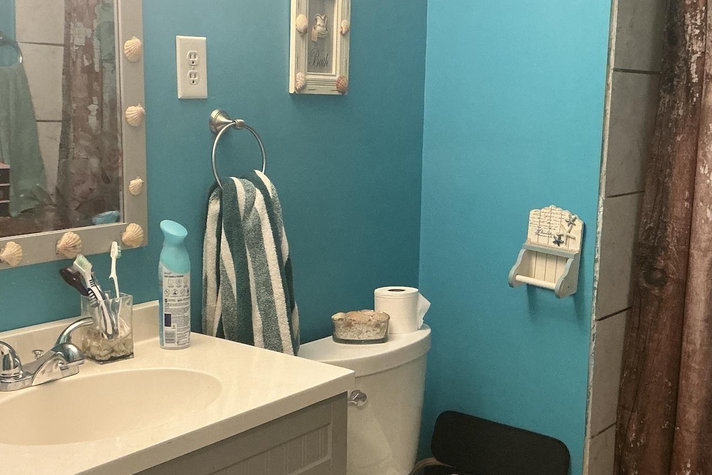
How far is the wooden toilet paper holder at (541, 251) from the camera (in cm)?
229.8
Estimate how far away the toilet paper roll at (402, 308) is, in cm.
234.5
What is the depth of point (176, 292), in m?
1.69
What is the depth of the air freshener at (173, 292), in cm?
172.3
